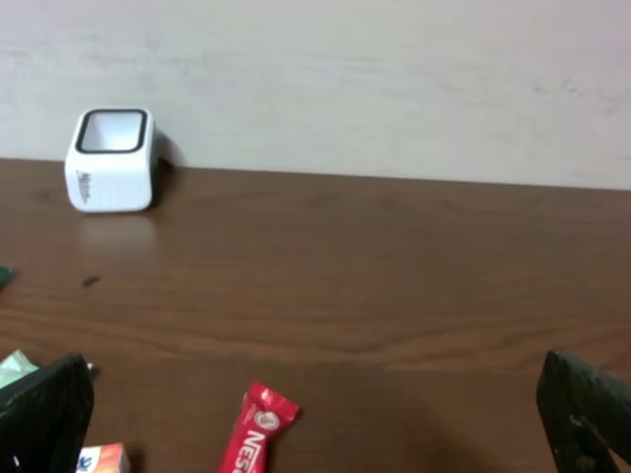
Let me know the depth of the spot at pixel x=434, y=304. Give it in millimetres. Answer in a sentence.
=> The range from the camera to the spot at pixel x=434, y=304 is 391 mm.
Let me know the depth of the spot at pixel x=388, y=383. Give it in millimetres. Answer in a sentence.
=> The range from the camera to the spot at pixel x=388, y=383 is 313 mm.
Let me know the depth of the spot at pixel x=134, y=367. Give it in millimetres. Answer in a sentence.
=> The range from the camera to the spot at pixel x=134, y=367 is 312 mm.
Let me know the depth of the spot at pixel x=260, y=119. Give it in millimetres. Answer in a sentence.
=> The range from the camera to the spot at pixel x=260, y=119 is 580 mm.
Let me know the depth of the spot at pixel x=461, y=233. Give it in millimetres. Answer in a sentence.
=> The range from the camera to the spot at pixel x=461, y=233 is 503 mm.
Let me know the depth of the spot at pixel x=397, y=319. Give it in millimetres. Answer in a sentence.
=> The range from the camera to the spot at pixel x=397, y=319 is 371 mm.
Work out how far the spot at pixel x=388, y=383 is from the spot at pixel x=472, y=276. Give it in millimetres. Answer in a sentence.
=> The Euclidean distance from the spot at pixel x=388, y=383 to the spot at pixel x=472, y=276 measures 167 mm.
Please tell me the depth of the spot at pixel x=472, y=276 as seen from the camera. Give it in millimetres. Answer in a sentence.
=> The camera sees the spot at pixel x=472, y=276 at a depth of 430 mm.
